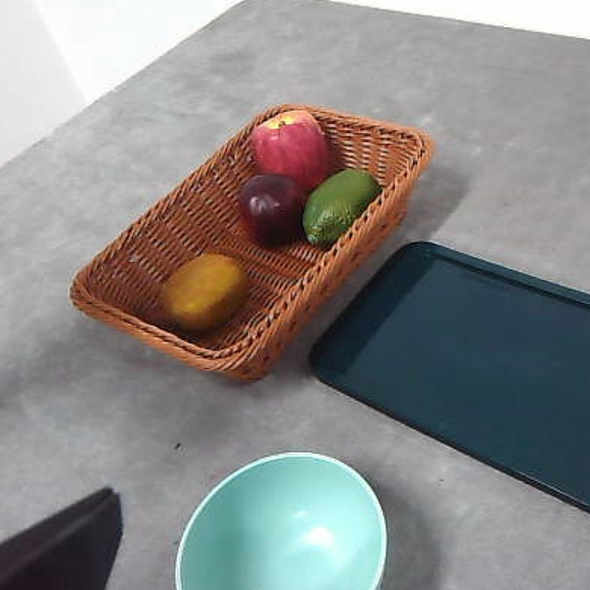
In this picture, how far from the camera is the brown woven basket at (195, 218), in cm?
Looks like 61.6 cm.

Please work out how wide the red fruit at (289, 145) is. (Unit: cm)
Maybe 6.7 cm.

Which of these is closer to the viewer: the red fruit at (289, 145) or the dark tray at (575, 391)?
The dark tray is closest.

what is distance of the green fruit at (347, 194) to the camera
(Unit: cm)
The green fruit at (347, 194) sits about 56.4 cm away.

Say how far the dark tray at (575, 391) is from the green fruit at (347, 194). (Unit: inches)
Roughly 9.6 in.

